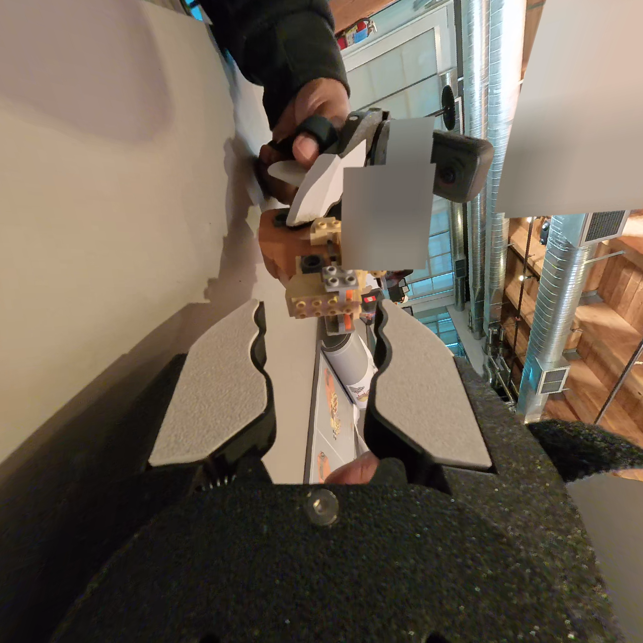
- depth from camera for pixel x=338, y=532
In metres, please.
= 0.047
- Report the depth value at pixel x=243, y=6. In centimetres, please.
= 21.8
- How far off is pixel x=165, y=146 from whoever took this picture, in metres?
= 0.147
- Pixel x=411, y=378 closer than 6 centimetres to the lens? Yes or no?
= No
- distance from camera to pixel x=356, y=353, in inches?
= 12.3
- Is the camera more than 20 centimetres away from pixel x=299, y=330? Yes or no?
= Yes
